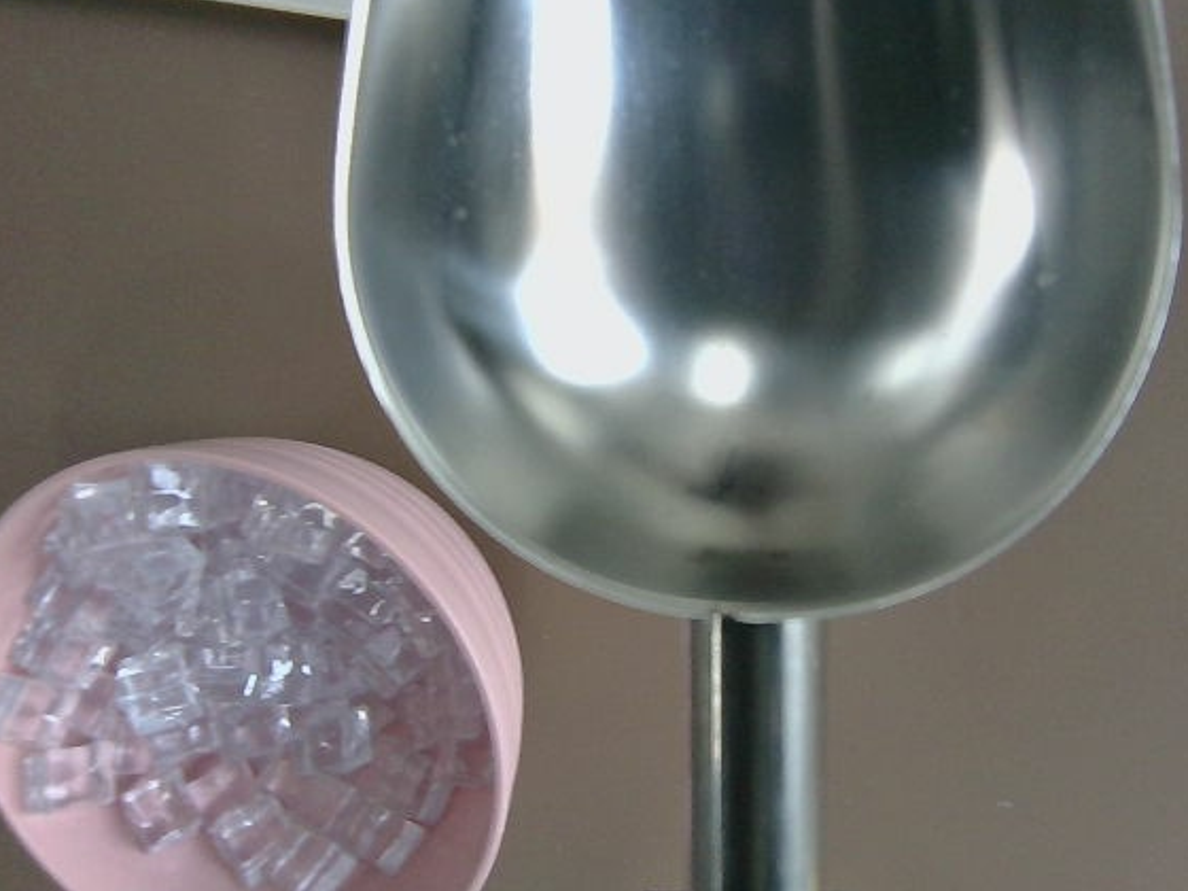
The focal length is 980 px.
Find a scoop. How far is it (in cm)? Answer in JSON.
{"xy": [752, 230], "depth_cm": 13.6}
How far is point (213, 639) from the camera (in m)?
0.351
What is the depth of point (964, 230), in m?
0.136
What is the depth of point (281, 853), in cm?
37.9
